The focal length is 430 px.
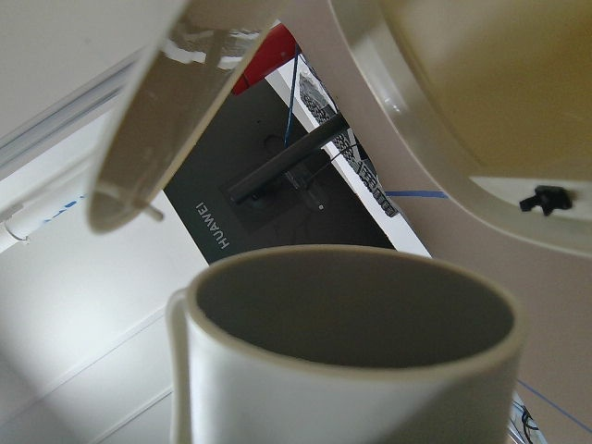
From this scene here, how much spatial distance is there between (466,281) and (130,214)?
0.346 ft

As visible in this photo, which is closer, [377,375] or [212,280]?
[377,375]

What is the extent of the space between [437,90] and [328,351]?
117 millimetres

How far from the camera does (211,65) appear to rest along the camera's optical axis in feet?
0.426

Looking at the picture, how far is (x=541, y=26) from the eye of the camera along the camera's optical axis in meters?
0.170

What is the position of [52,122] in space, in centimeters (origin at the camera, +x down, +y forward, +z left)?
(-15.4, 67.0, 38.4)

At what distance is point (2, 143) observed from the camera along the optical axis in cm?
65.8

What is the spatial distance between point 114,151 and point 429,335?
0.369 feet

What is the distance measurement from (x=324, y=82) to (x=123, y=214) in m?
0.636

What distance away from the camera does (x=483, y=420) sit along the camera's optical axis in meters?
0.091

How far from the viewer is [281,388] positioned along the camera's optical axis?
0.268 feet

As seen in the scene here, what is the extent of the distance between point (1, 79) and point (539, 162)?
0.744 meters

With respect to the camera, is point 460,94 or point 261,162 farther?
point 261,162

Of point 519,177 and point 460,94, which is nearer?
point 519,177

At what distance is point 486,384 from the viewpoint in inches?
3.56

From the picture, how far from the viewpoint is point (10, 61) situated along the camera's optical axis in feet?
2.098

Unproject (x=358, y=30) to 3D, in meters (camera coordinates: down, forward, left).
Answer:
(-0.077, 0.174, -0.025)

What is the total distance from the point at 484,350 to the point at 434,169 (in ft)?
0.264

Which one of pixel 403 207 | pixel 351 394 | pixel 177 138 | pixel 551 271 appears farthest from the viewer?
pixel 403 207

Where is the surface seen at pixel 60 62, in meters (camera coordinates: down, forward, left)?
(-0.244, 0.657, 0.364)

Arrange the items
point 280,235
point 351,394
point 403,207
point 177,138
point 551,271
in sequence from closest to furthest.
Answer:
point 351,394
point 177,138
point 551,271
point 403,207
point 280,235

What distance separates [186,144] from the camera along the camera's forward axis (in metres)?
0.146

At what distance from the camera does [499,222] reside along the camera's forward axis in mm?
157
